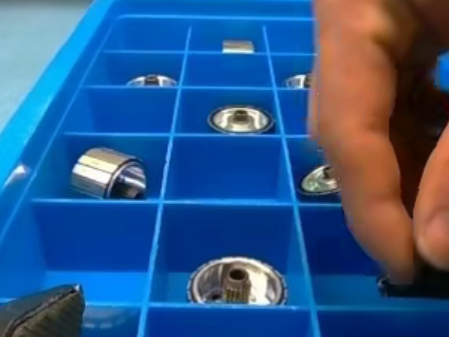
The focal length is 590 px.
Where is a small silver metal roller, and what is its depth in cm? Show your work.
Position in the image: (104, 174)
Endpoints: (71, 173), (144, 173)
Span in pixels = 144 - 71 = 73 px
True span ≈ 3.2 cm
Depth = focal length * true span / span in pixels = 590 * 3.2 / 73 = 25.9 cm
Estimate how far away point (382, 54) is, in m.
0.15
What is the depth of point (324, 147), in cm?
15.7
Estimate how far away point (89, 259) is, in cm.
24.9
